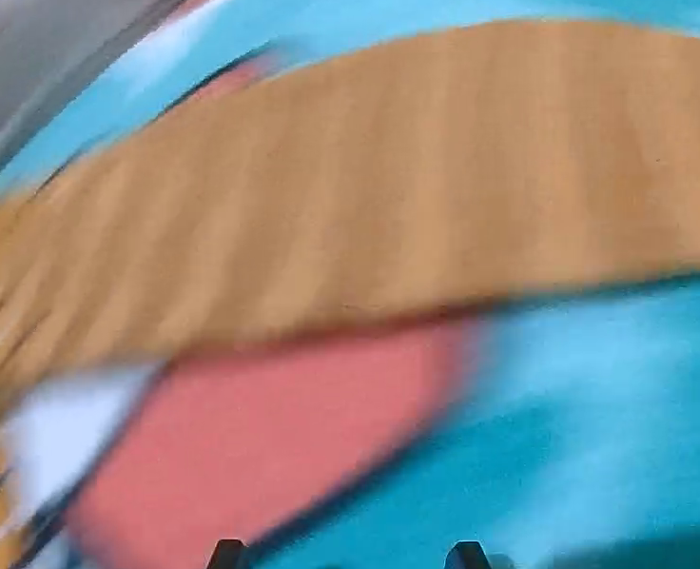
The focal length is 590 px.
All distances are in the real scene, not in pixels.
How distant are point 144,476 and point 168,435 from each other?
1.8 cm

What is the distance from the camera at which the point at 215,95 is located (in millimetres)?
307

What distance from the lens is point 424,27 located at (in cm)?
27.3

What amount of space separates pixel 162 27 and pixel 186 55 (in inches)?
2.78

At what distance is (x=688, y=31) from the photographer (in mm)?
213

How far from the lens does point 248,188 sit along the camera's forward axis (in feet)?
0.81

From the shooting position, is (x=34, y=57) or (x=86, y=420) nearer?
(x=86, y=420)

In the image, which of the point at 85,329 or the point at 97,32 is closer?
the point at 85,329

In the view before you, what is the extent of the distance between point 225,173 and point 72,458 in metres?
0.14

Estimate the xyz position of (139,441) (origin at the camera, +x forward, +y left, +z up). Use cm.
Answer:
(20.5, 8.0, -5.7)

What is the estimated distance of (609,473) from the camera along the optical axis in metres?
0.14

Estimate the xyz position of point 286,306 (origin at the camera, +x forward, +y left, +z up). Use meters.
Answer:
(0.209, 0.023, -0.008)

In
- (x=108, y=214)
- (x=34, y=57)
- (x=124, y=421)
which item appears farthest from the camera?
(x=34, y=57)

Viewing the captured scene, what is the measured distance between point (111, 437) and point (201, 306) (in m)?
0.06

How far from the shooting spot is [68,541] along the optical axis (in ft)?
0.63

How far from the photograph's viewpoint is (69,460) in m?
0.21

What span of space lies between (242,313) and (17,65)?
0.33 metres

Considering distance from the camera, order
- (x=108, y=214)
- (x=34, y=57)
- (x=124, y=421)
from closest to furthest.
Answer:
(x=124, y=421), (x=108, y=214), (x=34, y=57)

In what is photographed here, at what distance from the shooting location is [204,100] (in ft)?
1.01

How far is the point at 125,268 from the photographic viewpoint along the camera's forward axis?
10.02 inches

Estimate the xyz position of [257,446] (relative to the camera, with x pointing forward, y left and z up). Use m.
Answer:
(0.185, 0.031, -0.053)

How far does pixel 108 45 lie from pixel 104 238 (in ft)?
0.78

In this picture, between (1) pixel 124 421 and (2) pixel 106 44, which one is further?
(2) pixel 106 44
